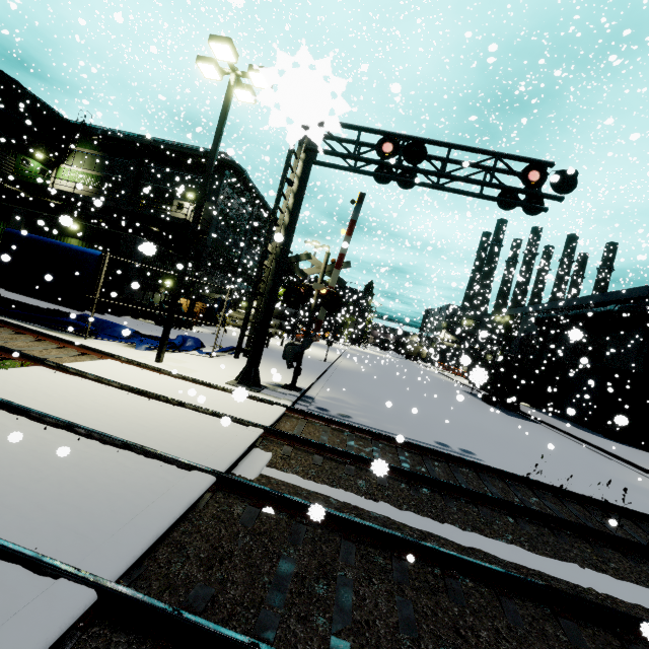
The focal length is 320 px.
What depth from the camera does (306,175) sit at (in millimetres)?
10422

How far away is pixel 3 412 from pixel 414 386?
23656 millimetres

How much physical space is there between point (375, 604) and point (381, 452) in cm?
483

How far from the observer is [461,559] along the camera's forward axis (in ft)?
13.7

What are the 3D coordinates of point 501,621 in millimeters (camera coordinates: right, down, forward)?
(1978, 3315, 3627)

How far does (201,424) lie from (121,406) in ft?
5.15

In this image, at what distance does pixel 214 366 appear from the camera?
12188mm

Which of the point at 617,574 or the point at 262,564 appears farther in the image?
the point at 617,574

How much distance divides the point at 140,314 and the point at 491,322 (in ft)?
242

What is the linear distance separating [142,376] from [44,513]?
574cm

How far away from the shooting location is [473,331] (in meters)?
75.2

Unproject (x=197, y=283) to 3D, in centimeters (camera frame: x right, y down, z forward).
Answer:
(-1120, -361, 2856)

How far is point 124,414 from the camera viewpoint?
6.00 meters

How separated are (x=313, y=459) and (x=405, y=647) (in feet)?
12.0

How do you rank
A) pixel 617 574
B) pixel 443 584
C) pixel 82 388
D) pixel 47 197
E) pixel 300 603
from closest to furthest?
pixel 300 603 → pixel 443 584 → pixel 617 574 → pixel 82 388 → pixel 47 197

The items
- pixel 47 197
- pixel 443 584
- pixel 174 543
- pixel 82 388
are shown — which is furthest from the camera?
pixel 47 197

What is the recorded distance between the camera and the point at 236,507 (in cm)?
433

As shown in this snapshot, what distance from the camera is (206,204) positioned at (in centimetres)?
2830

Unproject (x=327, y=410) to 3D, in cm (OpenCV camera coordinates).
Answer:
(9, 296, 1123)

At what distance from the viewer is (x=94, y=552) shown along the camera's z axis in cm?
289

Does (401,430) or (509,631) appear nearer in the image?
(509,631)

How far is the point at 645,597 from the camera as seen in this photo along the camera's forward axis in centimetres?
500

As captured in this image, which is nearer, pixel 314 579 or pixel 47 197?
pixel 314 579
